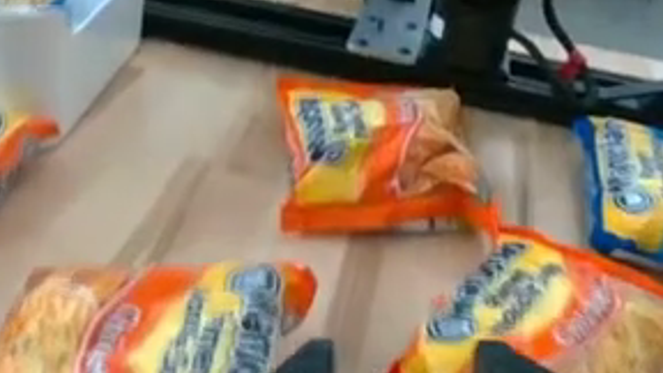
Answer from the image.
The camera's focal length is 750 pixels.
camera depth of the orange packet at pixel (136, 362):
23.5 centimetres
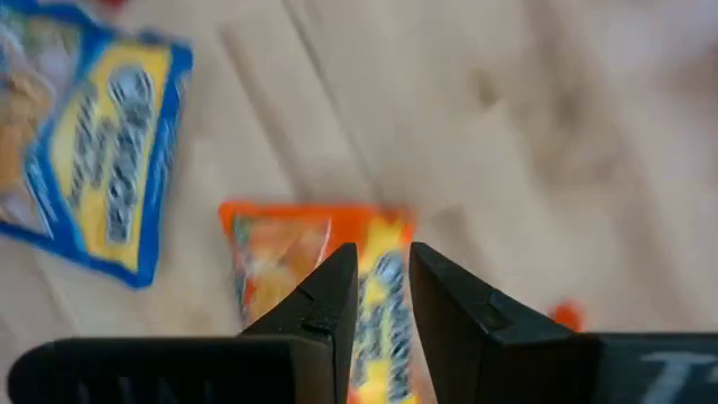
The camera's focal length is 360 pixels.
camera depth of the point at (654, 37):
20.0 centimetres
